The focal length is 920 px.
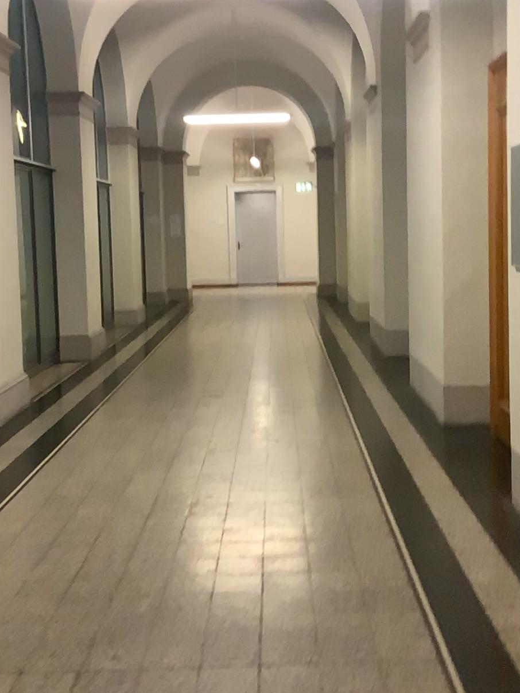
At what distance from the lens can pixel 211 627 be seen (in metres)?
3.42

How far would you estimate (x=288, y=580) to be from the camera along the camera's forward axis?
384 cm

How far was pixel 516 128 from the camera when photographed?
4.32 m

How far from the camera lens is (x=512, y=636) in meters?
3.26

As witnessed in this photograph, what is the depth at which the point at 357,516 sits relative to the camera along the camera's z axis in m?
4.59

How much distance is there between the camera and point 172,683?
3.03m

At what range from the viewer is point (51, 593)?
378 centimetres

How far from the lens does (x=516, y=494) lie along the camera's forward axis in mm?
4778

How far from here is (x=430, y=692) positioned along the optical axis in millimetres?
2922
